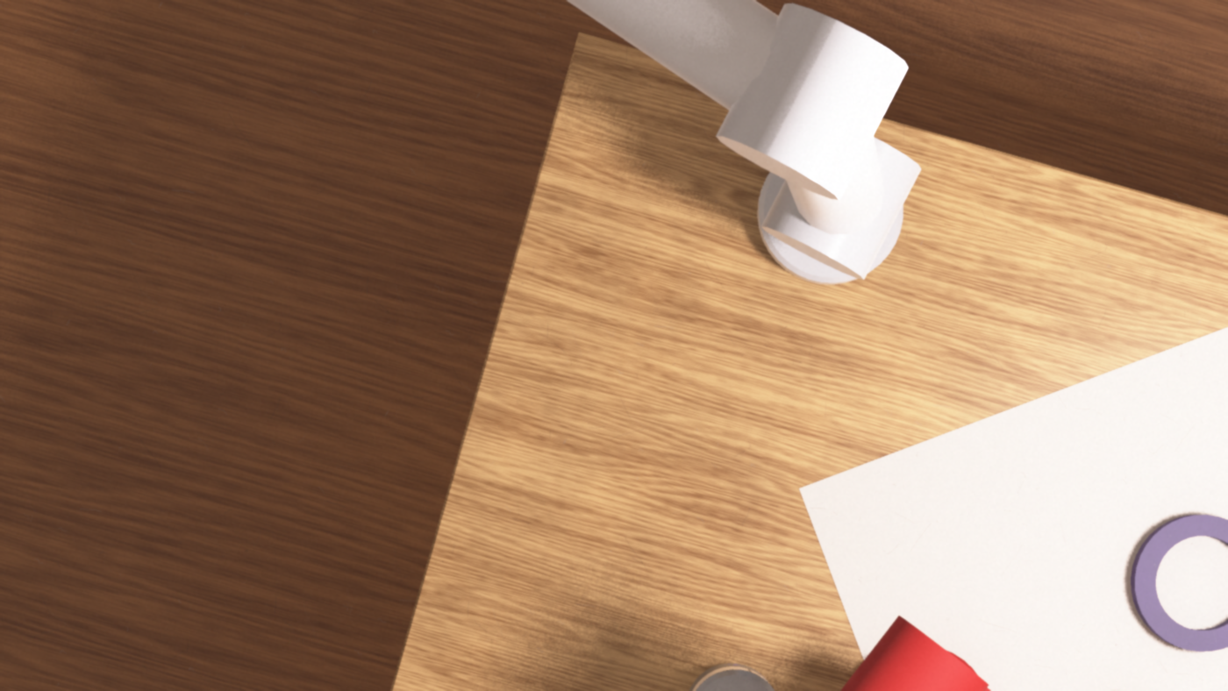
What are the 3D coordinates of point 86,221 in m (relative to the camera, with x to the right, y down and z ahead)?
(-0.526, -0.124, 3.645)

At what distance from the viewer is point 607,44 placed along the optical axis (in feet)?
9.77

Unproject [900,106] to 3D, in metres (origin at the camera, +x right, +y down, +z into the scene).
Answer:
(0.286, -0.239, 3.650)

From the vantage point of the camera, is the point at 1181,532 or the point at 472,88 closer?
the point at 1181,532

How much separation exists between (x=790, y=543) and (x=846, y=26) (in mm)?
753

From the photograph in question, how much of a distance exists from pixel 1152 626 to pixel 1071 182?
36.5 cm

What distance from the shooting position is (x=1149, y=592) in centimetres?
293.6

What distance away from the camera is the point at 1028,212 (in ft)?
9.75

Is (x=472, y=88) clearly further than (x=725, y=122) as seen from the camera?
Yes

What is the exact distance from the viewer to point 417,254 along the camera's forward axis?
3.64m

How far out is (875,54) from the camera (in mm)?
2307

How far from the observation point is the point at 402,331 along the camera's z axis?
3.64 meters

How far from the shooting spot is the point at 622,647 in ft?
9.71

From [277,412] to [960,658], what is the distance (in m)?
0.96

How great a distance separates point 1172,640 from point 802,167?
0.80 metres

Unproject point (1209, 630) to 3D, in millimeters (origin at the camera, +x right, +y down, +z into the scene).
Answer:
(478, 229, 2934)

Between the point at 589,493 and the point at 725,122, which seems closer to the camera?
the point at 725,122

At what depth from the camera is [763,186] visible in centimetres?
294.2

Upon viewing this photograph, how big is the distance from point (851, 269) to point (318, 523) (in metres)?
1.01

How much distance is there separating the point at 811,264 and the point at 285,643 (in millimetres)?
920

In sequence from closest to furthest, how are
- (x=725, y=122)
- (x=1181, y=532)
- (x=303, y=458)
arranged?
1. (x=725, y=122)
2. (x=1181, y=532)
3. (x=303, y=458)

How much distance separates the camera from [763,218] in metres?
2.94

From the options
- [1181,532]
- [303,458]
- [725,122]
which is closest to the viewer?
[725,122]
